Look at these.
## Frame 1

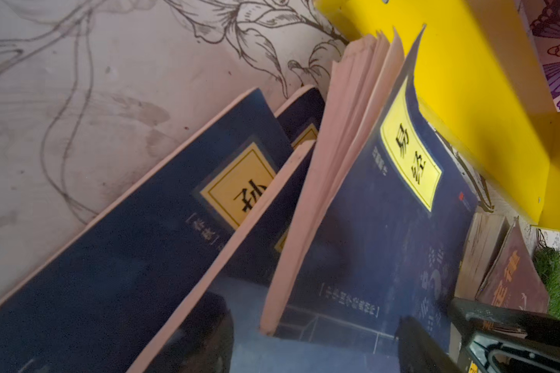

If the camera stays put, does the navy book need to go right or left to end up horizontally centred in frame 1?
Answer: left
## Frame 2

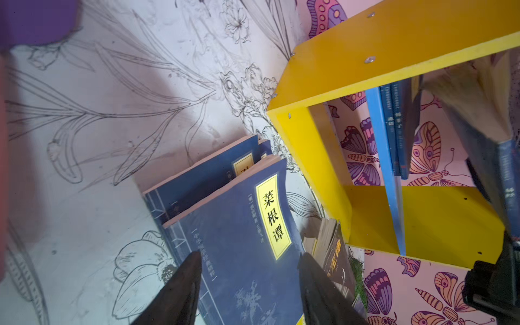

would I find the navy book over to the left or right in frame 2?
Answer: right
